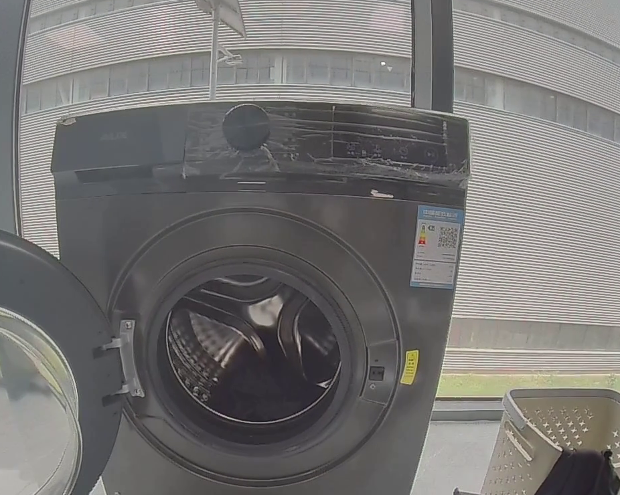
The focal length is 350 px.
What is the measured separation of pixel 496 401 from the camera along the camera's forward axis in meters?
1.188

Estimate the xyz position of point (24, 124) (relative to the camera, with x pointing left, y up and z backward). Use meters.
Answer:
(1.046, 0.521, -1.061)

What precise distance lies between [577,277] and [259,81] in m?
1.312

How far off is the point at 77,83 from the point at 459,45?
1.277 meters

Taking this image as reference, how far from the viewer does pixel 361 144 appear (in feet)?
1.481

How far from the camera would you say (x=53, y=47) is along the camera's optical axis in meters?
1.045

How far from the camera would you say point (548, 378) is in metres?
1.193

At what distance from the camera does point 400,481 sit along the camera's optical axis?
50.9 centimetres

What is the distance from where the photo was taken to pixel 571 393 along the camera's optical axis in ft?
2.281

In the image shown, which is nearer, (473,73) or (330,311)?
(330,311)

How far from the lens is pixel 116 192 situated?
44.9 cm

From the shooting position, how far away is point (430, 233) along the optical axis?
0.469 metres

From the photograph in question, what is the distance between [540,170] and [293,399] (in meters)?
1.108

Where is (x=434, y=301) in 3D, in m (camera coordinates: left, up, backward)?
(-0.178, -0.072, -0.479)

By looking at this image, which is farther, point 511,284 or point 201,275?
point 511,284

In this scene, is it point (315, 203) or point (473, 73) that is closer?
point (315, 203)

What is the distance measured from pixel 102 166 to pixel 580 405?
3.668 ft

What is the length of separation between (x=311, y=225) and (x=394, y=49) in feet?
2.987

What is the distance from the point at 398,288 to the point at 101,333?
417 millimetres

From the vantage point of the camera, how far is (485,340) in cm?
116.8

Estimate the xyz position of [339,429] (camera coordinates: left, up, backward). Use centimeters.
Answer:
(-5.2, -28.4, -50.0)
